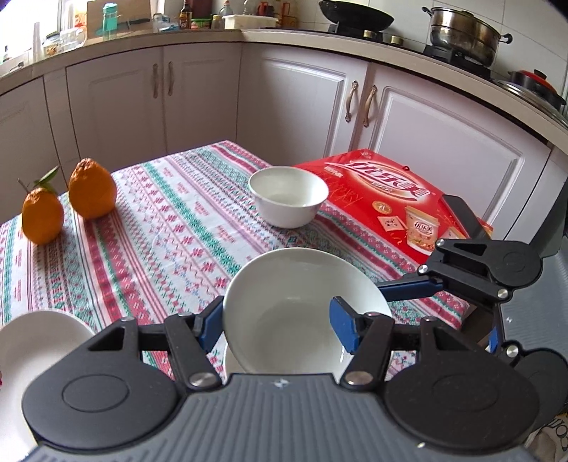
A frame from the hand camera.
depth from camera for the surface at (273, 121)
105.2 centimetres
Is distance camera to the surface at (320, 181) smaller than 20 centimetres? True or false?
false
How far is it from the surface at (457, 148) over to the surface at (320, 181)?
50.8 centimetres
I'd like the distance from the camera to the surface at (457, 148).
59.2 centimetres
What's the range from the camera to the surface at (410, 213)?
48.4 centimetres
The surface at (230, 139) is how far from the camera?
126.5 centimetres
